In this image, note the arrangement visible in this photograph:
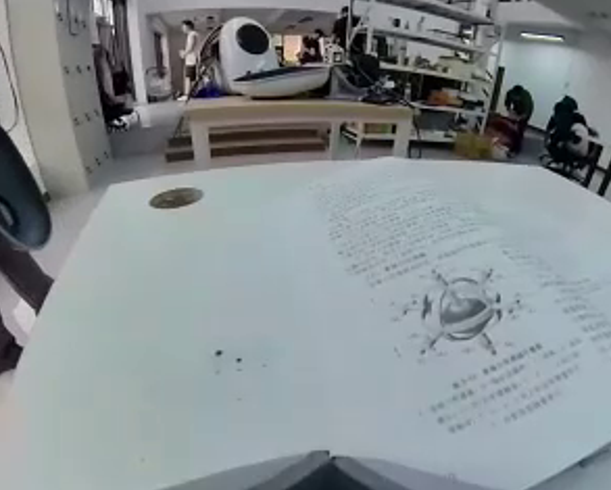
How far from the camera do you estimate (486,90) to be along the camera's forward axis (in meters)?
3.585

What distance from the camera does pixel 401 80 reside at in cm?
357.0

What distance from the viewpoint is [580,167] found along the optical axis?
10.309 feet

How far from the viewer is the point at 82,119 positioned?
2597 mm

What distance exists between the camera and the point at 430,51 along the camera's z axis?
145.11 inches

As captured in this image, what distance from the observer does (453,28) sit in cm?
359.4

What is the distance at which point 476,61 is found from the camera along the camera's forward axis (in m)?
3.487

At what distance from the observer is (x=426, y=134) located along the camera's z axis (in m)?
3.745

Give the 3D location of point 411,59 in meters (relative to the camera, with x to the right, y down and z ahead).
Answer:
(1.205, -2.235, 3.447)

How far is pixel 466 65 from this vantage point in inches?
135.22

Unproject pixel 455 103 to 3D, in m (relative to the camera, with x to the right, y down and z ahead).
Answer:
(1.833, -1.841, 3.647)
